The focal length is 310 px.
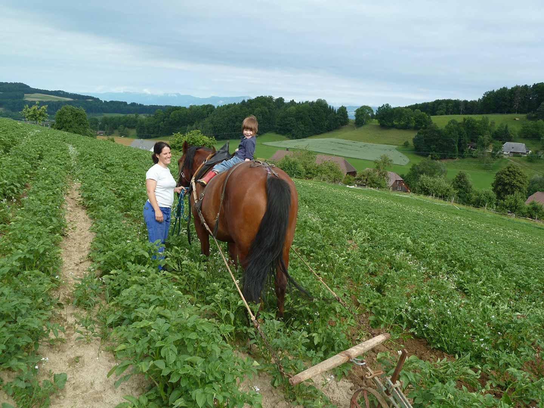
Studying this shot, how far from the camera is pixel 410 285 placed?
284 inches

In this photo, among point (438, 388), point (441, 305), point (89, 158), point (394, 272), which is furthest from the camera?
point (89, 158)

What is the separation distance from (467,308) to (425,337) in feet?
3.88

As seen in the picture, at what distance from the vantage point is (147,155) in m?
26.3

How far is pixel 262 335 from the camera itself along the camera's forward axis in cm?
329

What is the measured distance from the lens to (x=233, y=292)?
15.1ft

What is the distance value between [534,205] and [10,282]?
221 ft

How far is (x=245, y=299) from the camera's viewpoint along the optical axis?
430 centimetres

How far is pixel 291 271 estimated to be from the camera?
5.34 m

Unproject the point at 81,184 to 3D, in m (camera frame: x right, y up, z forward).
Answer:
(-6.15, 0.64, 10.07)

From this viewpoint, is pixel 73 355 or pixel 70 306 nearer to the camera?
pixel 73 355

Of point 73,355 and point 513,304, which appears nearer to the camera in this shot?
point 73,355

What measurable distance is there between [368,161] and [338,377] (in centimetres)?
7917

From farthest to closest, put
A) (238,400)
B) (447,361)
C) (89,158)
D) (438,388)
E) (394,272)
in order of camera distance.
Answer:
(89,158)
(394,272)
(447,361)
(438,388)
(238,400)

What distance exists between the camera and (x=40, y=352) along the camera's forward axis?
316cm

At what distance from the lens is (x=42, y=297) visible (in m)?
3.49

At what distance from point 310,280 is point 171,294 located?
230 centimetres

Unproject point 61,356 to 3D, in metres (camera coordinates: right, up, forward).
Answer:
(-2.18, -1.58, 3.23)

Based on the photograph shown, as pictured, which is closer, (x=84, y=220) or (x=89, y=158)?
(x=84, y=220)

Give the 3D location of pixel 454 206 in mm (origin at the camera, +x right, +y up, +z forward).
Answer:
(23573, -366, 40281)

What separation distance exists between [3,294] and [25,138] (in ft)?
61.1

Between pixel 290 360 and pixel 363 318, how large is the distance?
241 cm

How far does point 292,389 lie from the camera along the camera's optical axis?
11.3ft
